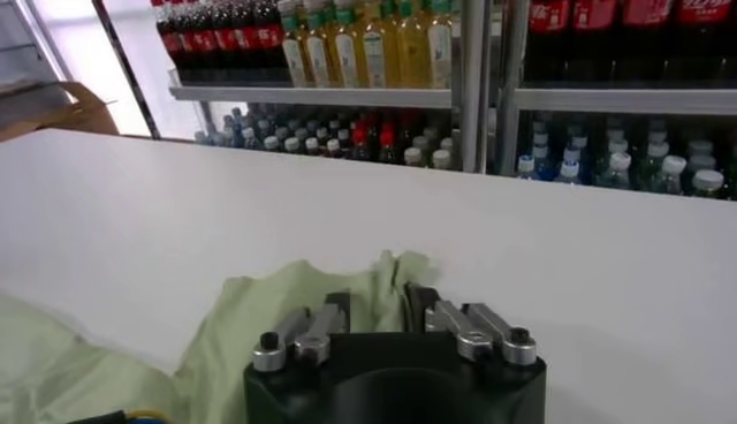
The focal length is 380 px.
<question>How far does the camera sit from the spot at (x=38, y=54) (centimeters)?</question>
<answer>It's roughly 244.2 cm from the lens.</answer>
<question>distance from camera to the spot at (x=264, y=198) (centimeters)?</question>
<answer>36.1 cm.</answer>
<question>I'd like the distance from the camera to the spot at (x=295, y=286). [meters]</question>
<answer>Maybe 0.257 m.</answer>
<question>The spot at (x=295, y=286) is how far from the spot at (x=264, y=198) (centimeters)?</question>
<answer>Around 13.2 cm.</answer>
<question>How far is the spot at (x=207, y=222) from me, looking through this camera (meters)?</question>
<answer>It's about 0.339 m away.</answer>
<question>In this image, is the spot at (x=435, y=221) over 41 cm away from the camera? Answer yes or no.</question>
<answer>No.</answer>
